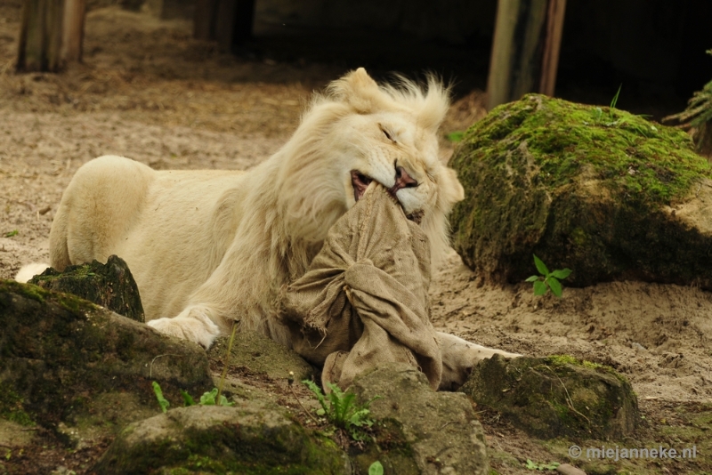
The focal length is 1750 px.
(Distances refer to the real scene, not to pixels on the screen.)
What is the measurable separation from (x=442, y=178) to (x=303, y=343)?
1202 millimetres

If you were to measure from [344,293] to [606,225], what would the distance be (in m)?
3.19

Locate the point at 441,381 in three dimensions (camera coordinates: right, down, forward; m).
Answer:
(0.40, 0.67, 8.12)

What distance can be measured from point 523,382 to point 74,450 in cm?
254

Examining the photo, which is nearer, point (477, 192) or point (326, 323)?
point (326, 323)

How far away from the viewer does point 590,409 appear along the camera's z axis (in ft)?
22.2

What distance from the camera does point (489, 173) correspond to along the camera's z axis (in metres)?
11.4

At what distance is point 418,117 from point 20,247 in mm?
4208

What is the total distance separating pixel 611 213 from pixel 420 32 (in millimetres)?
23882

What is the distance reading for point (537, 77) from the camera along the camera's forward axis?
18.6 m

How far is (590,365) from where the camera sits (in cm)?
722

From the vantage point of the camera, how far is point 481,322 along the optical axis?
10742 millimetres

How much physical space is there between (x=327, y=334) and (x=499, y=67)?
38.3ft

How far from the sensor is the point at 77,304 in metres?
5.33

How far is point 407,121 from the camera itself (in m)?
8.37

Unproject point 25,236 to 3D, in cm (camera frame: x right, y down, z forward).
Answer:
(-235, -1, 1244)

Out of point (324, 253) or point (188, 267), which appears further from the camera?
point (188, 267)

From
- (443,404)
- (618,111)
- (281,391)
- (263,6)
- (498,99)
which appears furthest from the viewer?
(263,6)

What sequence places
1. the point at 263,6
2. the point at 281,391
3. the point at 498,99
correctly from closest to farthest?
the point at 281,391 → the point at 498,99 → the point at 263,6

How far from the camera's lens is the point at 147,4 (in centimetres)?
3244

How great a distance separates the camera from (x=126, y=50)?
26.2m

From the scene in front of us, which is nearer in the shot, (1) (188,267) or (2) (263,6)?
(1) (188,267)

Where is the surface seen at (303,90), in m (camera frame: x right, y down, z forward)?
(-0.71, -1.99, 23.62)
